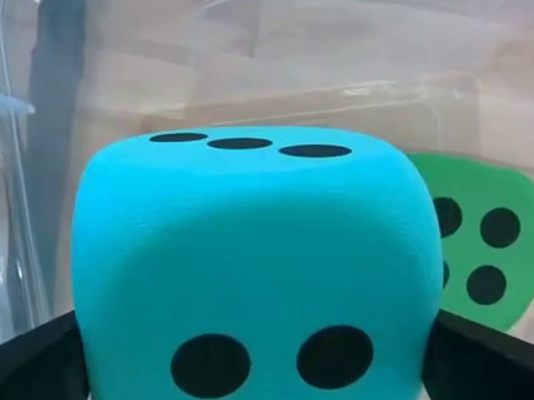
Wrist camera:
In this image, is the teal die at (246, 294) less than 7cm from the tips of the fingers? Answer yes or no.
Yes.

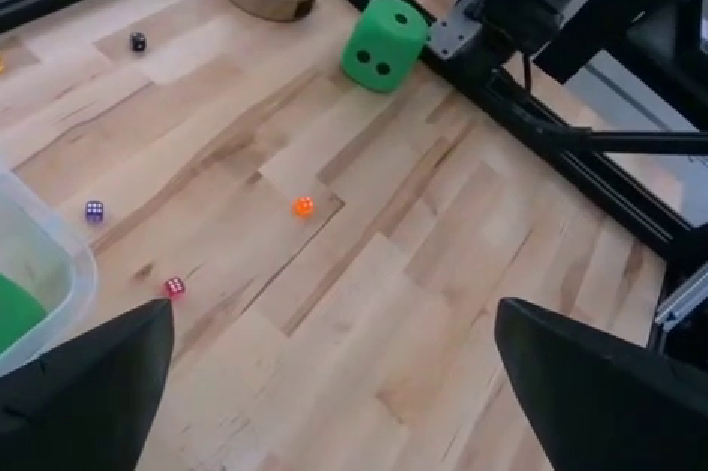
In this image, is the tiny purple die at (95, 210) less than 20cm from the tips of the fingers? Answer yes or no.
No.

